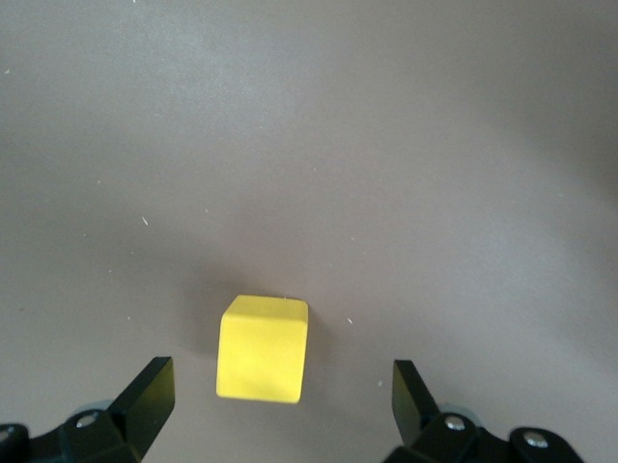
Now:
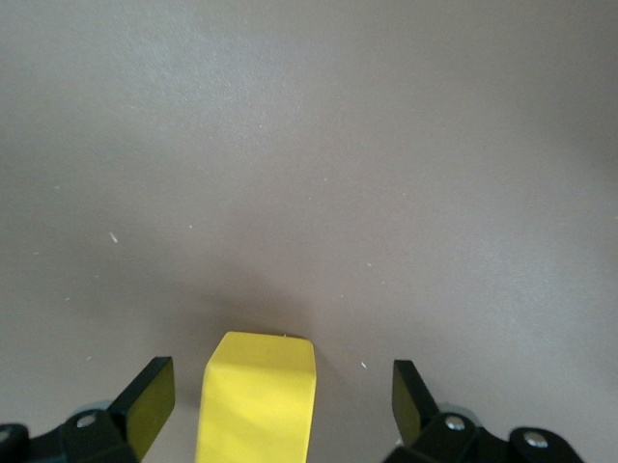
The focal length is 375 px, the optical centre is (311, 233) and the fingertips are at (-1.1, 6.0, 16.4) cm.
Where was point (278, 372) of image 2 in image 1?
[277, 320]
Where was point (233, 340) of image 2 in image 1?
[242, 300]
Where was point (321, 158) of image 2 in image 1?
[311, 152]
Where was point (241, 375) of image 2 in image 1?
[249, 322]
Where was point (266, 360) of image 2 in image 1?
[269, 312]
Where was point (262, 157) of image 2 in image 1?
[262, 152]
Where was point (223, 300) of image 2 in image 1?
[234, 270]
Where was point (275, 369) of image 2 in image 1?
[275, 318]
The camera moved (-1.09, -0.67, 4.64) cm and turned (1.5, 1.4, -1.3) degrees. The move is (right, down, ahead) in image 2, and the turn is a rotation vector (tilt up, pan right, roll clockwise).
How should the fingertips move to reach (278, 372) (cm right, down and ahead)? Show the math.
In image 1: (277, 320)
Lens distortion: small
With the camera's turn undone = (277, 320) rotated by (-1.5, -1.4, 1.3) degrees = (265, 330)
Shift in y = 330 - 372 = -42 px
Pixels from centre = 330 - 233 = 97 px
Depth = (focal length * move down - pixels from centre * move ahead) / shift = (375 * (-0.67) - 97 * 4.64) / (-42) = (-251.25 - 450.08) / (-42) = -701.33 / (-42) = 16.7 cm
Right of the camera = (x - centre x) * depth / focal length = (278 - 311) * 16.7 / 375 = -1.5 cm
Down from the camera = (y - centre y) * depth / focal length = (372 - 233) * 16.7 / 375 = 6.2 cm
Offset = (right, down, depth) - fingertips = (-1.5, 6.2, 16.7) - (-1.1, 6.0, 16.4) = (-0.4, 0.2, 0.3) cm
Is that point where the fingertips would close? yes
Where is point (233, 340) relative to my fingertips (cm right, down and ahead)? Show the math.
In image 1: (242, 300)
Lens distortion: small
With the camera's turn undone = (242, 300) rotated by (-1.5, -1.4, 1.3) degrees = (230, 309)
Shift in y = 309 - 340 = -31 px
Pixels from centre = 309 - 233 = 76 px
Depth = (focal length * move down - pixels from centre * move ahead) / shift = (375 * (-0.67) - 76 * 4.64) / (-31) = (-251.25 - 352.64) / (-31) = -603.89 / (-31) = 19.5 cm
Right of the camera = (x - centre x) * depth / focal length = (233 - 311) * 19.5 / 375 = -4.1 cm
Down from the camera = (y - centre y) * depth / focal length = (340 - 233) * 19.5 / 375 = 5.6 cm
Offset = (right, down, depth) - fingertips = (-4.1, 5.6, 19.5) - (-1.1, 6.0, 16.4) = (-3.0, -0.4, 3.1) cm
Is that point where the fingertips would close? no
